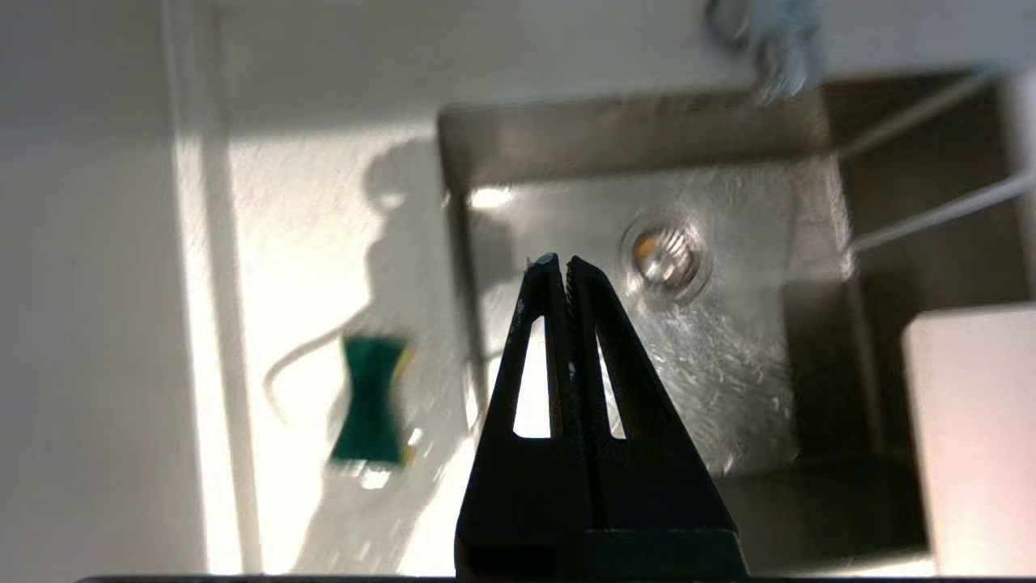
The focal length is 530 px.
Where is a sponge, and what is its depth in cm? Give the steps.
Location: (368, 436)
Opposite edges: (367, 461), (374, 336)
Span in the image = √((374 - 367)² + (461 - 336)²) = 125 px
Actual span ≈ 9.2 cm
Distance from the camera = focal length · actual span / span in the image = 530 · 9.2 / 125 = 39.0 cm
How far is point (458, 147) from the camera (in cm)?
48.4
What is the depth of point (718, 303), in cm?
58.1
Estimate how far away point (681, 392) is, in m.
0.565
